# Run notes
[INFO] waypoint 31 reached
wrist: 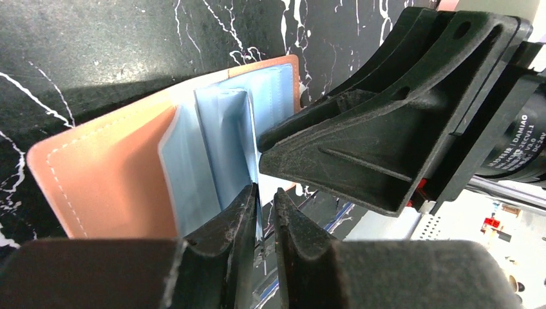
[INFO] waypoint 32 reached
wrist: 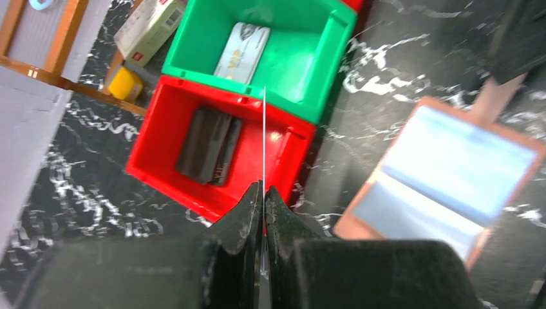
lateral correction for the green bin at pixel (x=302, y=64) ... right
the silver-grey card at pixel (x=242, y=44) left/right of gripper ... left
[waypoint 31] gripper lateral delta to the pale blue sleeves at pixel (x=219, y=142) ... left 23mm
